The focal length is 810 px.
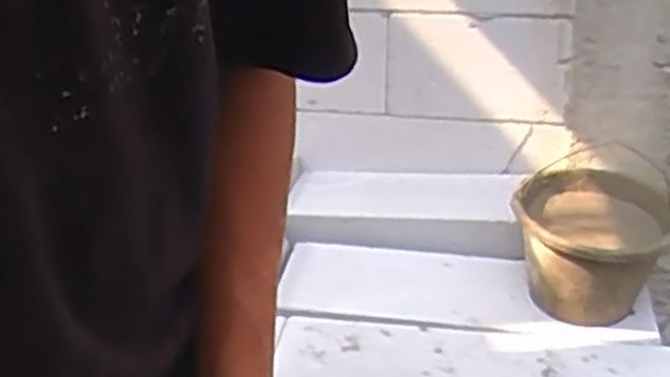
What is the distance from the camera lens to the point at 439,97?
1547 mm

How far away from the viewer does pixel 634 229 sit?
129.3 centimetres

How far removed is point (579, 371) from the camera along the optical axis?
1170 mm

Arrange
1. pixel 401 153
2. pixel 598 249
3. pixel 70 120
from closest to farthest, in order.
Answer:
pixel 70 120
pixel 598 249
pixel 401 153

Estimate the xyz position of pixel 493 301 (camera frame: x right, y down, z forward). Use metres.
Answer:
(0.264, 0.187, 1.333)

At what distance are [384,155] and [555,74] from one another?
0.380 m

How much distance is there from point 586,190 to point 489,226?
18.9 centimetres

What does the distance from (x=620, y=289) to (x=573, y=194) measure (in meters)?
0.192

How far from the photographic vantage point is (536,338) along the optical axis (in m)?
1.239

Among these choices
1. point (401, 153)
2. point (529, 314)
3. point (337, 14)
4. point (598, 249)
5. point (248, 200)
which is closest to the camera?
point (337, 14)

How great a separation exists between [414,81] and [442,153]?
16.3 cm

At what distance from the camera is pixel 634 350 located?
1.210 metres

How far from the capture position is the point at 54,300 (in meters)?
0.290

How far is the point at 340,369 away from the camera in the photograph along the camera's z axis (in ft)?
3.896

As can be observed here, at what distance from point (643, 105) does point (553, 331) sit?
0.507 metres

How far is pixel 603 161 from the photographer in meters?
1.534

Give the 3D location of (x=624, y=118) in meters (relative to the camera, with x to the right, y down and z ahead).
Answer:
(0.548, -0.133, 1.526)

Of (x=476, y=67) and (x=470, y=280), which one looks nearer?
(x=470, y=280)

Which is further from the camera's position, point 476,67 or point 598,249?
point 476,67

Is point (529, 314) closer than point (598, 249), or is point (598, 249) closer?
point (598, 249)

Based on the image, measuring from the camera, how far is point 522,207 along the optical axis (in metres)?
1.230

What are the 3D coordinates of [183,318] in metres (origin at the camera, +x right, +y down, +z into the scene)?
(-0.080, 0.068, 0.422)

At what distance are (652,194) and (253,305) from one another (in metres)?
1.010
